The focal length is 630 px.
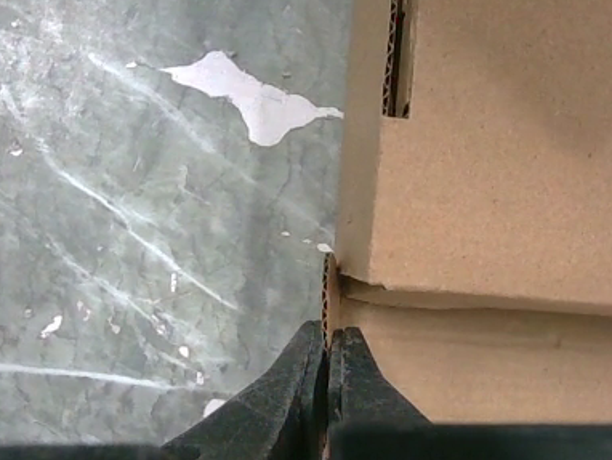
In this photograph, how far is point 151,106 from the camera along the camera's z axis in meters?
0.165

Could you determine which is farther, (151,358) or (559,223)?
(151,358)

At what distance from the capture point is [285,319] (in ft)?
0.544

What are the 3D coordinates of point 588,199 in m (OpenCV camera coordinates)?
(0.052, -0.006, 0.113)

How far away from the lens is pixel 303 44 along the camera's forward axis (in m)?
0.168

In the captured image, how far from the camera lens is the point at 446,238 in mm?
113

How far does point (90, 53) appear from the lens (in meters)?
0.164

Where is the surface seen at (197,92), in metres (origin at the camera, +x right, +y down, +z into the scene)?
(-0.027, -0.035, 0.166)

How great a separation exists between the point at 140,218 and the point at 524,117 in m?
0.098

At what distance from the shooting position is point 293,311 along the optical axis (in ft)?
0.545

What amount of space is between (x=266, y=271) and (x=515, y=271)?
71 millimetres

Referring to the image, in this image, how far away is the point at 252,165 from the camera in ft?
0.545

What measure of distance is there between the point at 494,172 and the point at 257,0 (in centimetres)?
8.6

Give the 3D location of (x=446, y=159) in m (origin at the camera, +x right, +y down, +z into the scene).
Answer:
(0.026, -0.013, 0.114)

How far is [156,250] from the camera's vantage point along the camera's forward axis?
0.538 feet

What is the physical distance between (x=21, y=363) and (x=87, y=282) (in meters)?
0.026

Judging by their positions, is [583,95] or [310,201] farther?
[310,201]

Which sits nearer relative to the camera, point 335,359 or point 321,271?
point 335,359

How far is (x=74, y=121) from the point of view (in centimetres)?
16.3

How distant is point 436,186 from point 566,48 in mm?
35

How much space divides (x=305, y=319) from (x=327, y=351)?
0.104 feet
